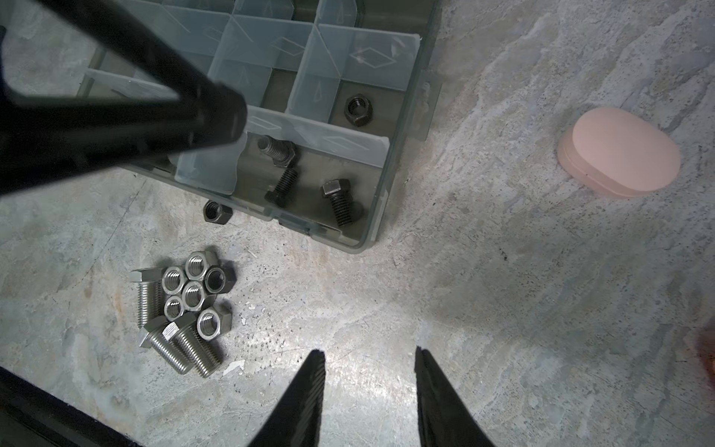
Should a hand pushing the lone black nut at (217, 212) toward the gripper rest on its right side, camera's view?
no
If the lone black nut at (217, 212) and the pink puck at (619, 151) traded places in a tray, with the pink puck at (619, 151) moving to where the lone black nut at (217, 212) is, which way in the image would the pink puck at (619, 151) move, left or right?
left
Of the lone black nut at (217, 212) and the pink puck at (619, 151), is the pink puck at (619, 151) the one that isn't nearer the camera?
no
A robot ignoring depth compares the image sizes of the pink puck at (619, 151) and the lone black nut at (217, 212). Would it underestimate or overestimate the true size of the lone black nut at (217, 212) relative to the pink puck at (619, 151)?
underestimate
